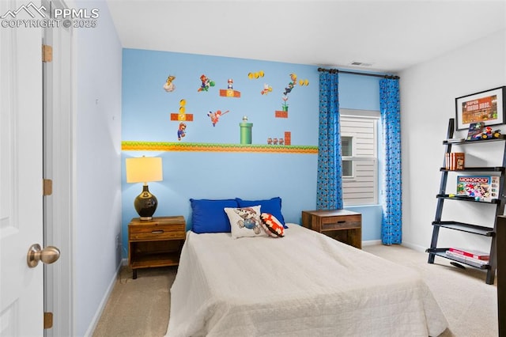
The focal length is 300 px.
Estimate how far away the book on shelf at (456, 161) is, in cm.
356.6
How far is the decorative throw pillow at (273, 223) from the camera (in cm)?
322.7
